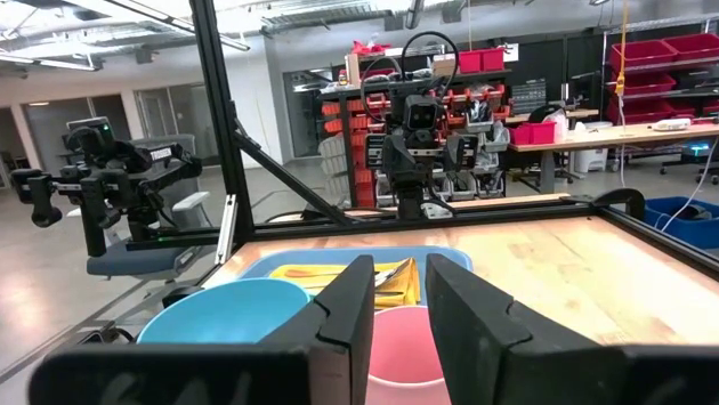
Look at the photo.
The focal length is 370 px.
**Question:** From the camera, how far is the surface at column 374, row 119?
a. 1.48m b. 4.53m c. 0.85m d. 2.59m
**Answer:** d

**Question:** Camera distance of the surface at column 337, row 23?
a. 17.70m b. 5.10m c. 9.50m
**Answer:** b

**Question:** Going by depth from the camera, is the surface at column 346, row 367 the nearer one relative to the surface at column 694, row 153?
a. No b. Yes
**Answer:** b

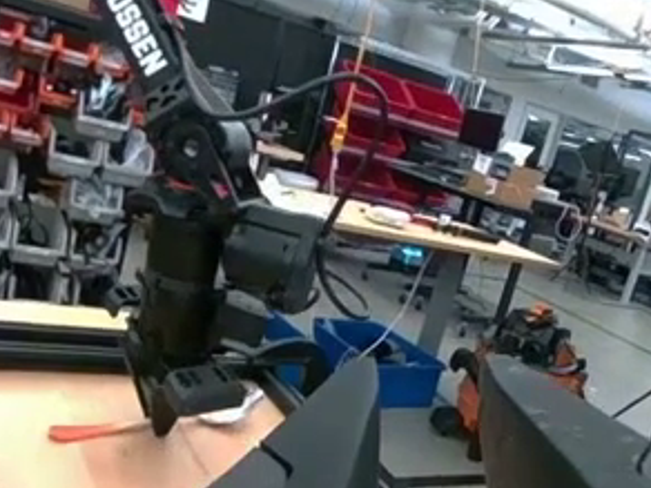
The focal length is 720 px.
**Question:** From the camera, how far is the surface at column 444, row 364?
a. 6.93m b. 1.60m c. 3.33m
**Answer:** c

**Question:** Camera distance of the surface at column 565, row 101?
a. 5.46m b. 10.16m c. 18.87m d. 2.94m
**Answer:** a

**Question:** Going by depth from the camera, is the surface at column 239, row 275 the nearer one relative to the surface at column 94, row 90?
a. Yes b. No
**Answer:** a

